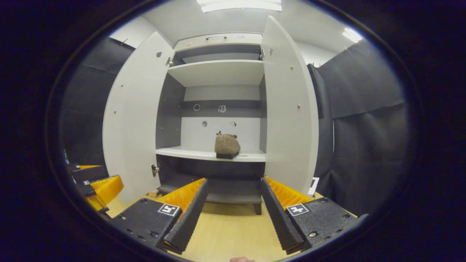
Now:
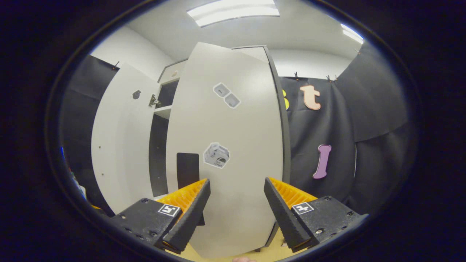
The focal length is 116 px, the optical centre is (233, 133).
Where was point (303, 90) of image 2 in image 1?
hidden
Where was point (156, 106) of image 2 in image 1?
[170, 65]
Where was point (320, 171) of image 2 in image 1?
hidden
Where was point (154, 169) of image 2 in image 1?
[159, 118]
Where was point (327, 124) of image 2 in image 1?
hidden
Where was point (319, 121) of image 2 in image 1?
hidden
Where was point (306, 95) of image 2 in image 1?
hidden
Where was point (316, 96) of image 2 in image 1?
hidden
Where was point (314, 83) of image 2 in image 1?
hidden
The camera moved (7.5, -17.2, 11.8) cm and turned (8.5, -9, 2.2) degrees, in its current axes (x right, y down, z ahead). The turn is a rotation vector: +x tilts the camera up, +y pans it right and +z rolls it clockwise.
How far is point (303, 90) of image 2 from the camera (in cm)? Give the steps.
Match in image 1: hidden, so can't triangulate
Depth by eye ≈ 78.8 cm
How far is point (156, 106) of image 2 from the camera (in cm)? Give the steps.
Match in image 1: (170, 65)
Lens distortion: too large to triangulate
Depth by eye ≈ 41.7 cm
